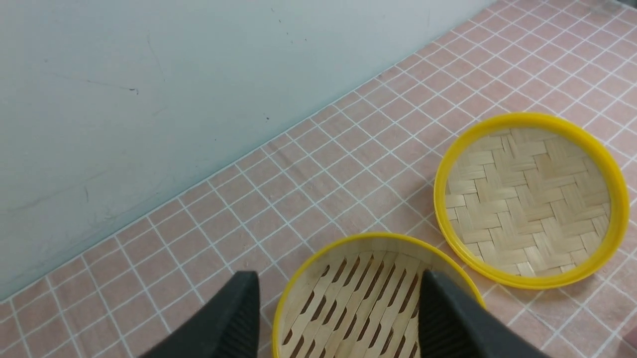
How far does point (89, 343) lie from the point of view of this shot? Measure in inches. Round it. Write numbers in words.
Twenty-one inches.

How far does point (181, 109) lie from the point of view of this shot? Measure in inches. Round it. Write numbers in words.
Twenty-two inches.

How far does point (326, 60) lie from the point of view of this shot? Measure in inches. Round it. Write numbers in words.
Twenty-seven inches.

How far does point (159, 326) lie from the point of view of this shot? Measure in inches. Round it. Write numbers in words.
Twenty-one inches.

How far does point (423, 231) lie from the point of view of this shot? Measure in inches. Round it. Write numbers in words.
Twenty-three inches.

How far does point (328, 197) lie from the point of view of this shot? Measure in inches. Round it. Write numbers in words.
Twenty-five inches.

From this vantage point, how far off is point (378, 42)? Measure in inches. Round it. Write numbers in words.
Twenty-nine inches.

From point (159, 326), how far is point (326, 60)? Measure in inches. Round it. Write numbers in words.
Seventeen inches.

